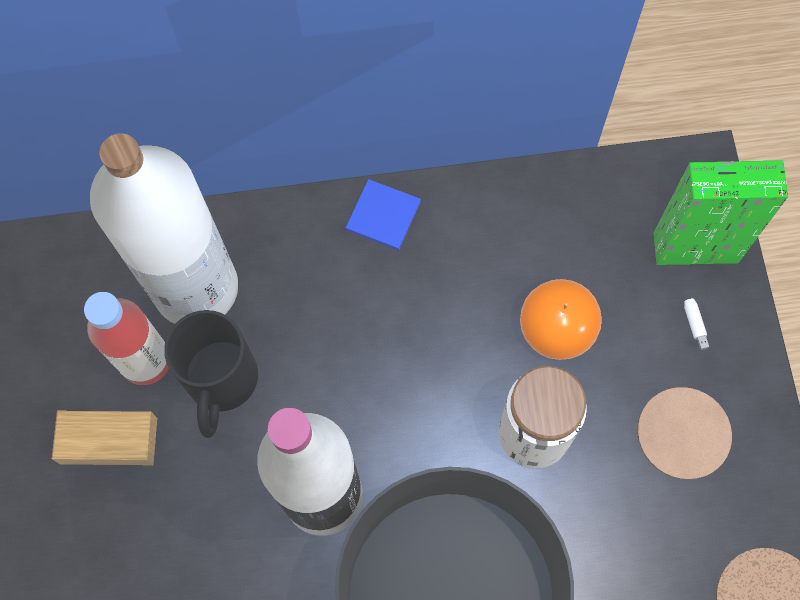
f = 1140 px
Input: depth of the bottle at (126,338)
Output: 1013 millimeters.
Input: How far is the mug at (208,360) from me, looking through this camera?
Output: 1133 millimeters.
Input: Is point (162,277) more than 580 millimeters from where the picture was taken? Return a boolean.
Output: True
